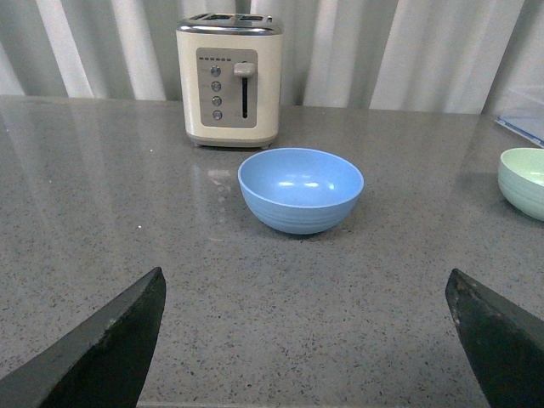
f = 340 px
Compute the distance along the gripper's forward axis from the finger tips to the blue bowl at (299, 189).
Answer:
About 30.1 centimetres
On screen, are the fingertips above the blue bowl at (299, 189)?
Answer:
No
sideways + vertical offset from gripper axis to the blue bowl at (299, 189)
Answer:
Right 2.6 centimetres, down 12.2 centimetres
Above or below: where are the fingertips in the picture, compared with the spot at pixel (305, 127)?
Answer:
Below
